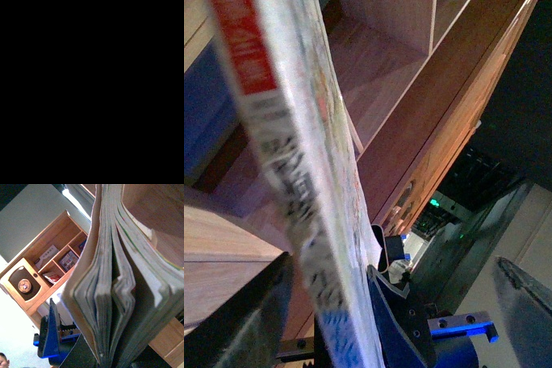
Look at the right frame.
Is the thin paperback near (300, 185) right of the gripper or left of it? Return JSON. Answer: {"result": "left"}
